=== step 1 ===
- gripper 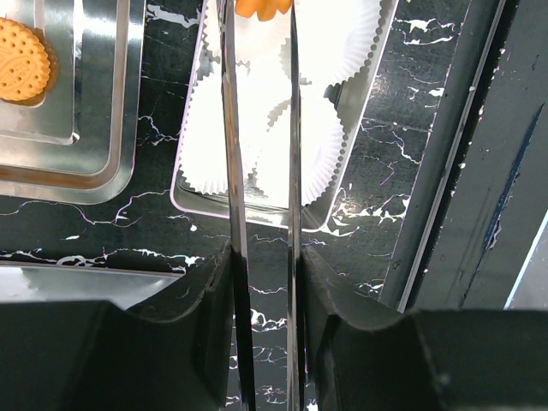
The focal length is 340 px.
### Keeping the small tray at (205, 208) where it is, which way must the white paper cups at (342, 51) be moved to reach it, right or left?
Left

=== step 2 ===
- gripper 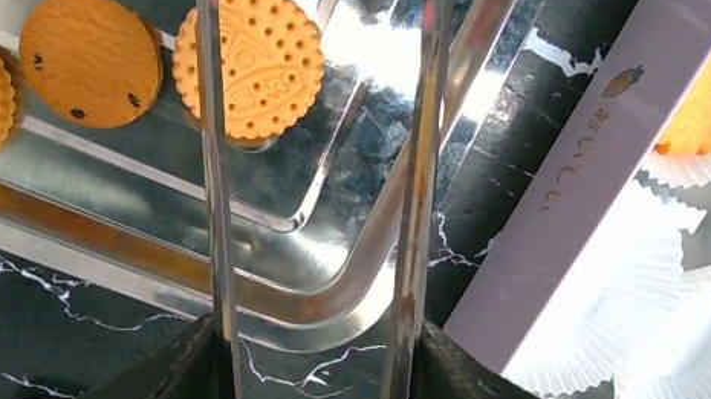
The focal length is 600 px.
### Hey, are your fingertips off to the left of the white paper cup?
Yes

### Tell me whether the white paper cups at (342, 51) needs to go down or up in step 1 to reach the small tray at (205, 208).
Down

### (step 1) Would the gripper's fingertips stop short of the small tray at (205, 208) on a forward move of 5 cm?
Yes

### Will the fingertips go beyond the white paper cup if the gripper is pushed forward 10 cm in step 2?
Yes

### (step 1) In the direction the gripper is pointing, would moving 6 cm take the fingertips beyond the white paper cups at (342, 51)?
No

